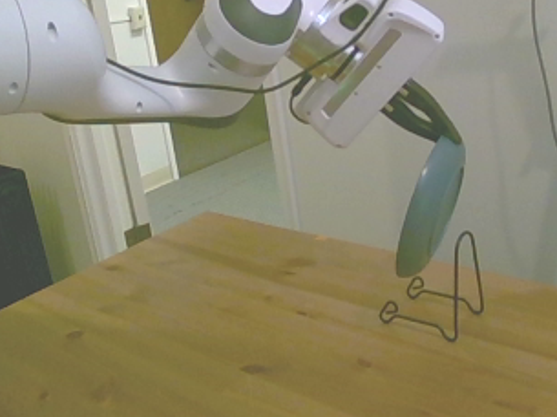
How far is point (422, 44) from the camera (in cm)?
78.8
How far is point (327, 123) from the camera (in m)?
0.867
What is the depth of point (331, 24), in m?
0.785
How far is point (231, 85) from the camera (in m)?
0.750
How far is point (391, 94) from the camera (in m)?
0.843
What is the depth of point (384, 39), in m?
0.800
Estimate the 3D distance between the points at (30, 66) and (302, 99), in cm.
38.9
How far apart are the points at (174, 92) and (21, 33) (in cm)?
23.8
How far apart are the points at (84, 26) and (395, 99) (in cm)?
38.7
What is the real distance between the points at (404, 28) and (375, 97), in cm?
9.3
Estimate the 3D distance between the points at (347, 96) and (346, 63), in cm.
4.9
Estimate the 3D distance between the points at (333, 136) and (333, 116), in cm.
2.7
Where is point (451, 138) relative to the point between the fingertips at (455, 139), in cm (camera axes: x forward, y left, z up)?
-1.2, 0.7, 0.2
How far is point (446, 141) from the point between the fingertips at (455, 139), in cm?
1.5
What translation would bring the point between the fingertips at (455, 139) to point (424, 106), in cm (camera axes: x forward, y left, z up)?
-2.3, 4.0, 3.8
